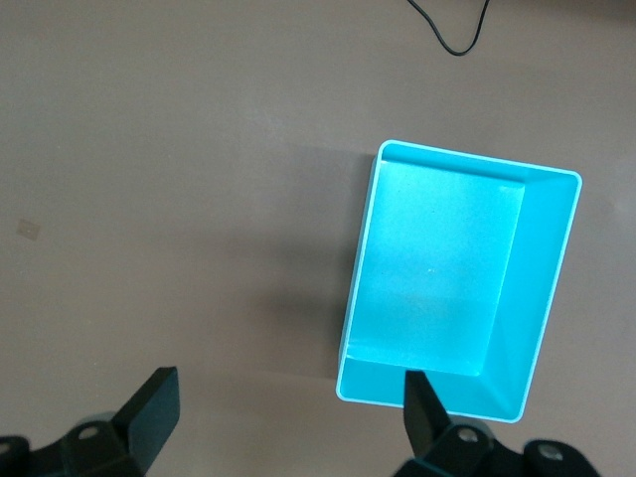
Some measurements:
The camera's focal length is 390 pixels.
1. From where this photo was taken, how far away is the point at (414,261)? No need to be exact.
55 cm.
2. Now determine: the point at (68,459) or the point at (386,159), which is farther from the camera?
The point at (386,159).
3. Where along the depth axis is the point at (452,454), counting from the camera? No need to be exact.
10 cm.
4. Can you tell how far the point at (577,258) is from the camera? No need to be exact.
55 cm.
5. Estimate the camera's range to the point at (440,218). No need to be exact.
54 cm.
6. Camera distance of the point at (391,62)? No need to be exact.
51 cm.
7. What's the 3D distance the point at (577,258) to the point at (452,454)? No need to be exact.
57 cm.
